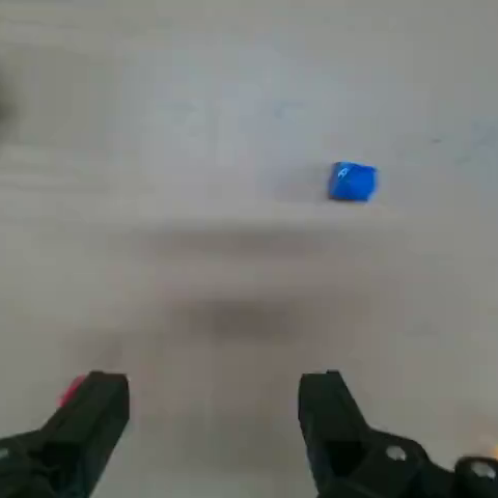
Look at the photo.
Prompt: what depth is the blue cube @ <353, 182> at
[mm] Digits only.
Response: 349

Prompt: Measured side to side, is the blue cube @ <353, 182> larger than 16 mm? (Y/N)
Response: Y.

